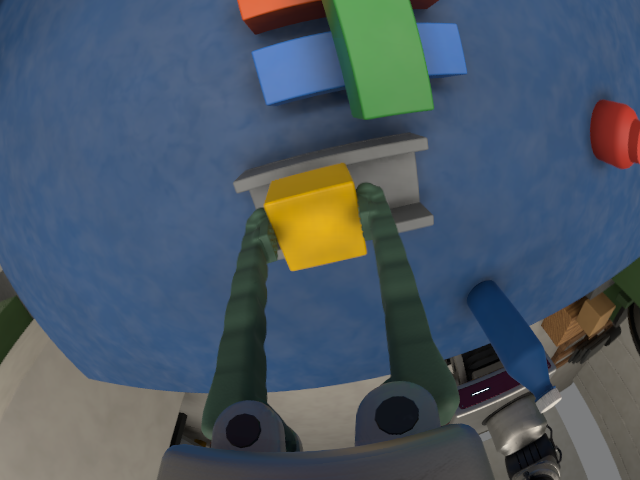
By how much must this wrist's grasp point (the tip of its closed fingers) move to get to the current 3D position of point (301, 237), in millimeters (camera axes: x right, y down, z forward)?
(-9, 17, -8)

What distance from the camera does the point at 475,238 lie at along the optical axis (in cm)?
30.7

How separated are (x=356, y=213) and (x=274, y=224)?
51mm

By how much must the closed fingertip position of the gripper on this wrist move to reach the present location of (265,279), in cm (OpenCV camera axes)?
(-2.4, 3.8, -4.7)

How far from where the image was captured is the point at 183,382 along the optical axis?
18.61 inches

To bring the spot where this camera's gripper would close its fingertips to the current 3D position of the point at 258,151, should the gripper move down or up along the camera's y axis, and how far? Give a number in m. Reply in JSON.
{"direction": "up", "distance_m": 0.073}

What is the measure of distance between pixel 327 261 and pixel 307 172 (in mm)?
64

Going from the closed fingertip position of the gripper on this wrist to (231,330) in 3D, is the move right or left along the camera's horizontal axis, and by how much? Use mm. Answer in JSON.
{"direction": "left", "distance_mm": 28}

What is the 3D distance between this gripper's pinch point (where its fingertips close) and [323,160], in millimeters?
63

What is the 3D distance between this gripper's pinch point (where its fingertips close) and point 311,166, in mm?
61

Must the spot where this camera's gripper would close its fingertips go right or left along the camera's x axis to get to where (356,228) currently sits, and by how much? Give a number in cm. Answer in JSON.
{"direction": "right", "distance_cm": 2.6}

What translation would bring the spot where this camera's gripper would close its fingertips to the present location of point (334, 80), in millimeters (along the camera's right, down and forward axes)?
(14, -107, 3)

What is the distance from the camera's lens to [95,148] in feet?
0.745

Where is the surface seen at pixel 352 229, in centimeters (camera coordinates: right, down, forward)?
(2.1, -0.7, 16.3)

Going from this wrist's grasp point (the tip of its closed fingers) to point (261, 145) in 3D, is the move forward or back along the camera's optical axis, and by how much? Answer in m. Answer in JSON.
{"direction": "forward", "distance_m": 0.074}

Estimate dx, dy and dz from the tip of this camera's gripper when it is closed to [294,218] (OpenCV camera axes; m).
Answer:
(-0.013, 0.005, -0.016)

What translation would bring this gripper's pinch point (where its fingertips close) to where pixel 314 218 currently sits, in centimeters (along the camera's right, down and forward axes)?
(-0.1, 0.5, -1.5)

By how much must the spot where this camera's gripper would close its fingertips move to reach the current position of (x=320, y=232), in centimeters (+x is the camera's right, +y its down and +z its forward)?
(0.3, 1.4, -0.9)

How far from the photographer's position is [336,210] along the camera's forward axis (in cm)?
15.5

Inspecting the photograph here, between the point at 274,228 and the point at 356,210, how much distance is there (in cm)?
5.2
